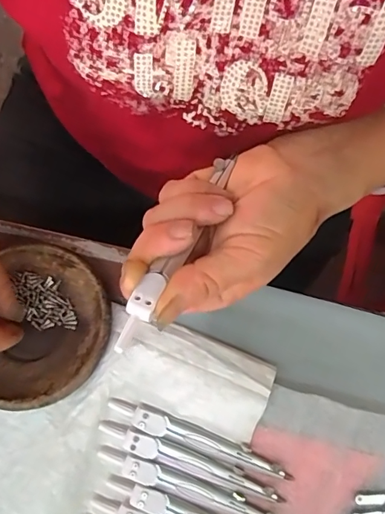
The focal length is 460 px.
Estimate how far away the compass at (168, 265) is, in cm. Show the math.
Edge pixels: (235, 160), (115, 351)
True size ≈ 11.9 cm
Size in pixels = √((235 - 115)² + (351 - 160)²) = 226 px
Distance from the camera = focal length · true size / size in pixels = 460 · 11.9 / 226 = 24.2 cm
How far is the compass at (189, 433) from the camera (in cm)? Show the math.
Edge pixels: (108, 401), (291, 478)
True size ≈ 13.4 cm
Size in pixels = √((291 - 108)² + (478 - 401)²) = 199 px
Distance from the camera = focal length · true size / size in pixels = 460 · 13.4 / 199 = 31.0 cm
